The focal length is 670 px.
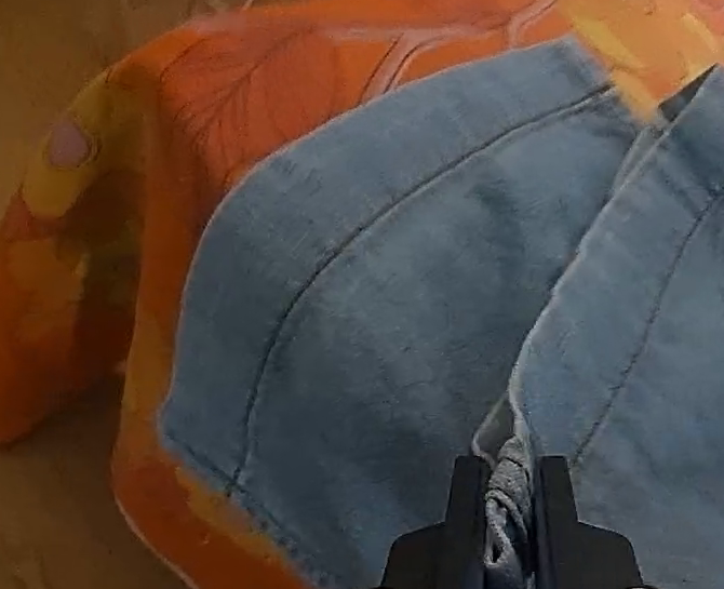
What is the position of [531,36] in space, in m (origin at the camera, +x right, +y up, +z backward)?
(0.062, 0.100, -0.236)

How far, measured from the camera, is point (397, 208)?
153 mm

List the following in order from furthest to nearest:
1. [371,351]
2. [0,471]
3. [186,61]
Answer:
[0,471] > [186,61] > [371,351]

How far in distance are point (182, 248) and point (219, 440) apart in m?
0.049

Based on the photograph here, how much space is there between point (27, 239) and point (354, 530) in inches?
6.20

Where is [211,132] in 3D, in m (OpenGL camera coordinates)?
(-0.036, 0.037, -0.149)

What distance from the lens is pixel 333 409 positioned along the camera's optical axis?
137 millimetres

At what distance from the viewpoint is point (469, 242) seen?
6.17 inches

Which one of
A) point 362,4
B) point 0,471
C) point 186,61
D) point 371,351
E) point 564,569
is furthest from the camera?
point 0,471

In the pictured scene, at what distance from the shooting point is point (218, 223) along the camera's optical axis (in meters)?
0.143

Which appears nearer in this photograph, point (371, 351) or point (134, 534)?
point (371, 351)

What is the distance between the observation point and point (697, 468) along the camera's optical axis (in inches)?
5.75

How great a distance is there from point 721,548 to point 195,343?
0.137 metres

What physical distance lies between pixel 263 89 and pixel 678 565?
0.153m

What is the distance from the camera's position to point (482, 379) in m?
0.138

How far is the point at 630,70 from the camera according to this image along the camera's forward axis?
0.862 ft

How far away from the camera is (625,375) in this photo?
151mm

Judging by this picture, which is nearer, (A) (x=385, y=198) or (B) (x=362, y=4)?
(A) (x=385, y=198)

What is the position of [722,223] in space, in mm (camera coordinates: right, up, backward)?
(117, 24, -194)

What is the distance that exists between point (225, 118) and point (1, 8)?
21.87 inches

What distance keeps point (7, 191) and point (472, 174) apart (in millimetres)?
441

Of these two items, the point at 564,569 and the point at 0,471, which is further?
the point at 0,471

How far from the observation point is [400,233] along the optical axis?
5.90 inches
